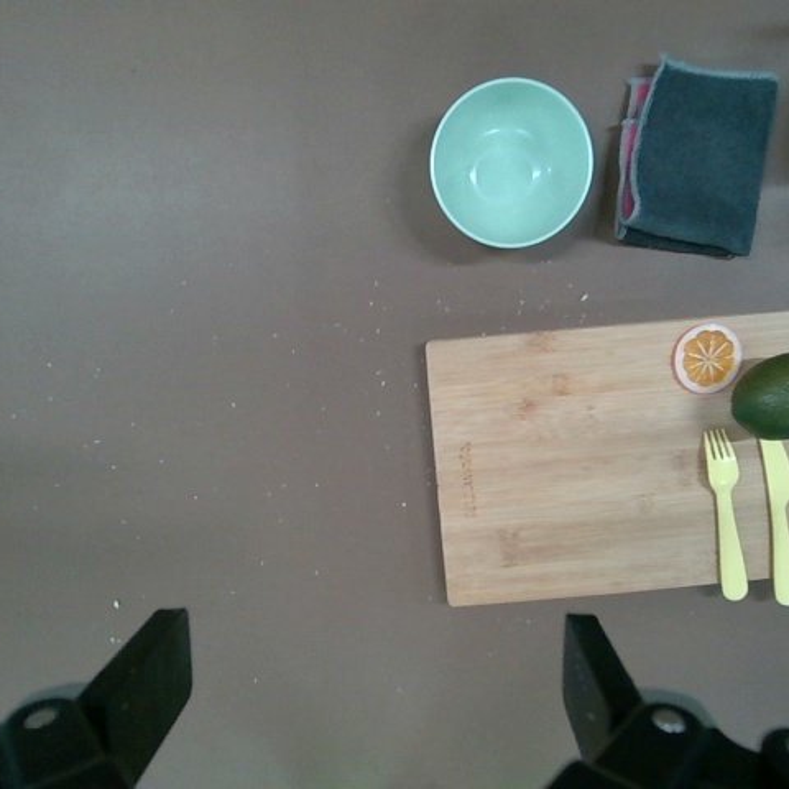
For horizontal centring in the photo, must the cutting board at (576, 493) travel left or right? left
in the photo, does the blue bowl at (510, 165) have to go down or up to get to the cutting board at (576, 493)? down
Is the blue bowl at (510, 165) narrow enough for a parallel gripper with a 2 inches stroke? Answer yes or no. no
